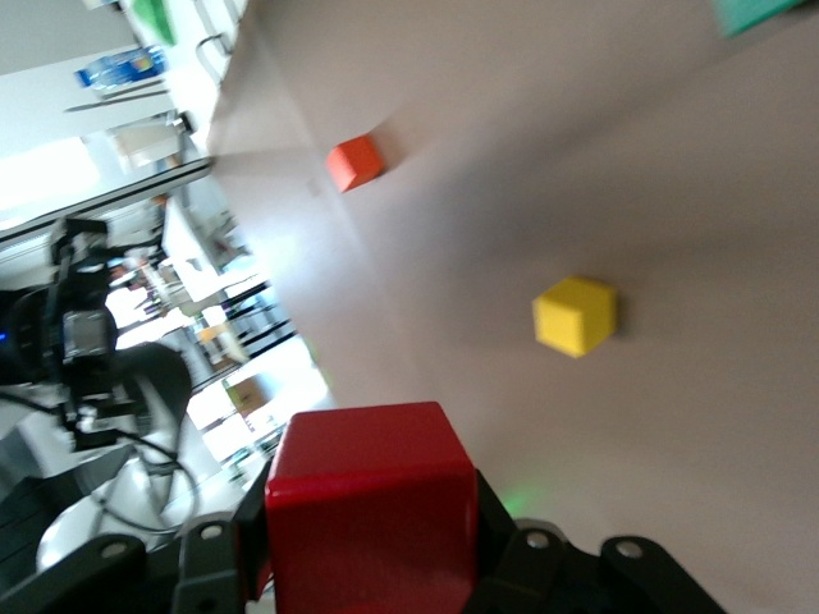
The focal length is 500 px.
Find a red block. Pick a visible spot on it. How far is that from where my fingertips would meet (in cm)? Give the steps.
Where the fingertips would meet: pixel (380, 489), depth ≈ 16.4 cm
Red block: pixel (374, 486), depth ≈ 12.1 cm
Forward = object depth − fingertip depth = 12.1 − 16.4 = -4.3 cm
Right of the fingertips ≈ 0.1 cm
Down from the fingertips ≈ -1.6 cm
Total distance = √(forward² + right² + down²) = √((-4.3)² + 0.1² + (-1.6)²) = 4.6 cm
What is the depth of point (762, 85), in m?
0.278
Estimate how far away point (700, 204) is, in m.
0.337
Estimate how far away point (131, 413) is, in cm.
38.5
